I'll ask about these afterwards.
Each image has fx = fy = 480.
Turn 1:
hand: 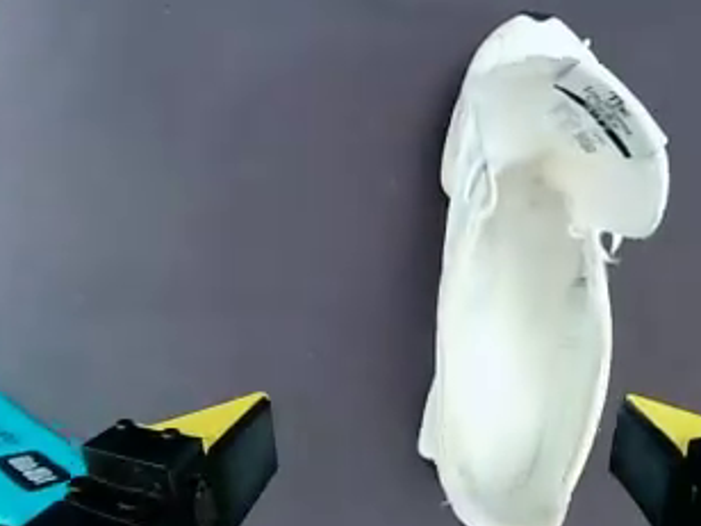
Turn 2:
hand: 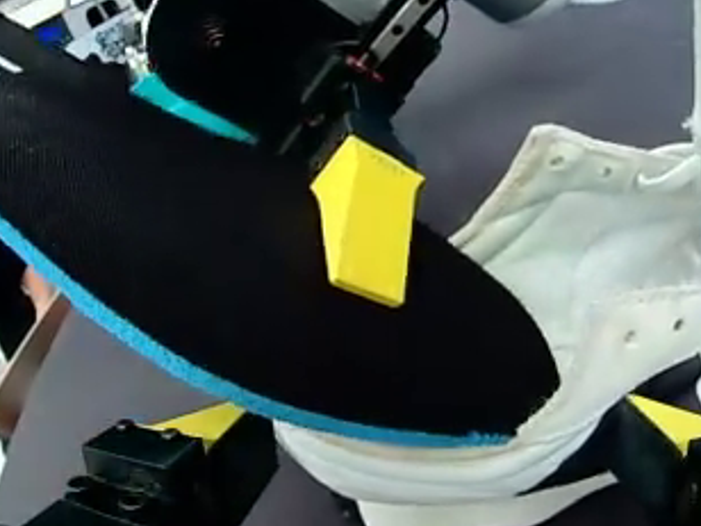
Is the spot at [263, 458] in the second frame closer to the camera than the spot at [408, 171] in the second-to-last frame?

yep

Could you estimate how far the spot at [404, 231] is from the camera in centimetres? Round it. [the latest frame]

12 centimetres

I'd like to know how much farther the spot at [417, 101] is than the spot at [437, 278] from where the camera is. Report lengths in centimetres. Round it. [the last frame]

35 centimetres

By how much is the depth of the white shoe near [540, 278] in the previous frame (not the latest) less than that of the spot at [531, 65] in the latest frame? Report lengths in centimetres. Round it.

24 centimetres

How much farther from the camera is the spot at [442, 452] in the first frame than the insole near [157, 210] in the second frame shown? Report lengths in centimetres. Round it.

10 centimetres

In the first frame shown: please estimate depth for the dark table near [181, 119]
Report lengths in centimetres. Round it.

36 centimetres

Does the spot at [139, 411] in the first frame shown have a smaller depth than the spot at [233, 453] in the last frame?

nope

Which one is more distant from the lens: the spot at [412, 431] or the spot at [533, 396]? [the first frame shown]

the spot at [412, 431]

